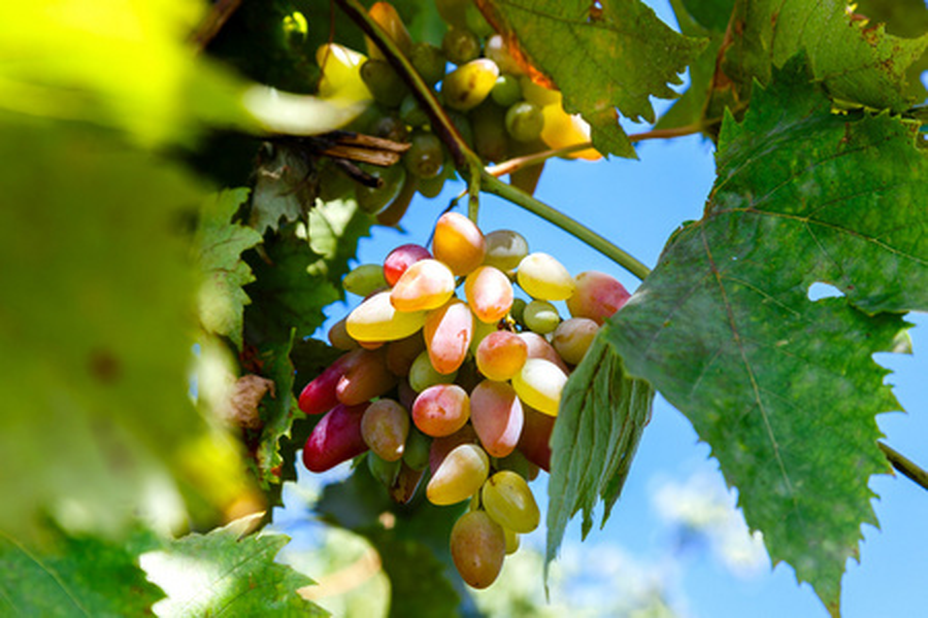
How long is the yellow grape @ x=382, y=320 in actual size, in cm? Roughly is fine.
3 centimetres
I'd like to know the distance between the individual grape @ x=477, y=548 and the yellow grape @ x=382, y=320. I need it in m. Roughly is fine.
0.09 metres
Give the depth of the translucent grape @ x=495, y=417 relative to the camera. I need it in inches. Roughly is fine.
19 inches
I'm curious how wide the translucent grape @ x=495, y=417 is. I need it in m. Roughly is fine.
0.02 metres
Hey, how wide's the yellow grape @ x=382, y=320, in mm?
17 millimetres
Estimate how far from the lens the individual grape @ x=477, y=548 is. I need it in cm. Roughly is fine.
48 centimetres
